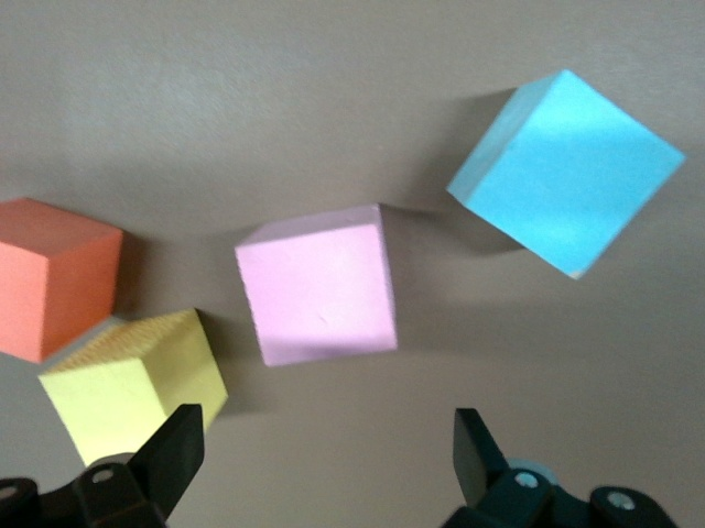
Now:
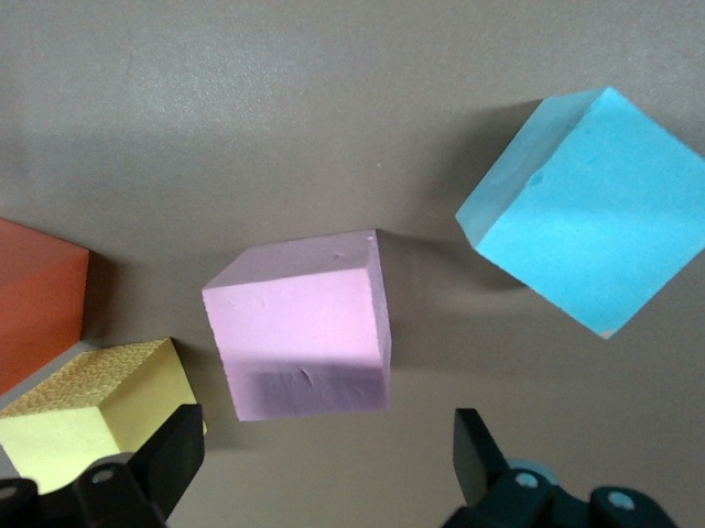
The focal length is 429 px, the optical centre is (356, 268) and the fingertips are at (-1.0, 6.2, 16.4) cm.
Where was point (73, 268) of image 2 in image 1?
[109, 245]
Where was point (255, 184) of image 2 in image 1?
[272, 166]
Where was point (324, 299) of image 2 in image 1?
[340, 253]
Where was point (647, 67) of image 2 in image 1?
[602, 59]
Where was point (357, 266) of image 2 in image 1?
[367, 223]
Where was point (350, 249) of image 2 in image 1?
[359, 214]
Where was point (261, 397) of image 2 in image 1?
[285, 341]
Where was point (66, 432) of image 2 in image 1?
[111, 385]
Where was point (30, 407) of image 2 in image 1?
[77, 364]
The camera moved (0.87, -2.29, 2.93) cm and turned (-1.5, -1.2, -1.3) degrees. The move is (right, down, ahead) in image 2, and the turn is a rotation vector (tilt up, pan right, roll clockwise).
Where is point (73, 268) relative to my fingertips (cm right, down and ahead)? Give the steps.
In image 1: (109, 245)
Lens distortion: small
Corrected for the turn = (109, 245) rotated by (1.5, 1.2, 1.3) degrees = (121, 229)
Disparity in x = 121 - 73 = 48 px
Pixels from centre = 121 - 356 = -235 px
Depth = (focal length · move right - pixels from centre · move ahead) / disparity = (429 · 0.87 - (-235) · 2.93) / 48 = (373.23 - (-688.55)) / 48 = 1061.78 / 48 = 22.1 cm
Right of the camera ≈ -14.8 cm
Down from the camera ≈ 0.0 cm
From the fingertips = (right, down, depth) - fingertips = (-14.8, 0.0, 22.1) - (-1.0, 6.2, 16.4) = (-13.8, -6.2, 5.7) cm
Would the fingertips close on that exact spot? no
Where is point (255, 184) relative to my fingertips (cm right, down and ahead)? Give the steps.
In image 1: (272, 166)
Lens distortion: small
Corrected for the turn = (272, 166) rotated by (1.5, 1.2, 1.3) degrees = (283, 153)
Disparity in y = 153 - 184 = -31 px
Pixels from centre = 153 - 268 = -115 px
Depth = (focal length · move down - pixels from centre · move ahead) / disparity = (429 · (-2.29) - (-115) · 2.93) / (-31) = (-982.41 - (-336.95)) / (-31) = -645.46 / (-31) = 20.8 cm
Right of the camera = (x - centre x) · depth / focal length = (255 - 356) · 20.8 / 429 = -4.9 cm
Down from the camera = (y - centre y) · depth / focal length = (184 - 268) · 20.8 / 429 = -4.1 cm
From the fingertips = (right, down, depth) - fingertips = (-4.9, -4.1, 20.8) - (-1.0, 6.2, 16.4) = (-3.9, -10.3, 4.4) cm
Would the fingertips close on that exact spot? no
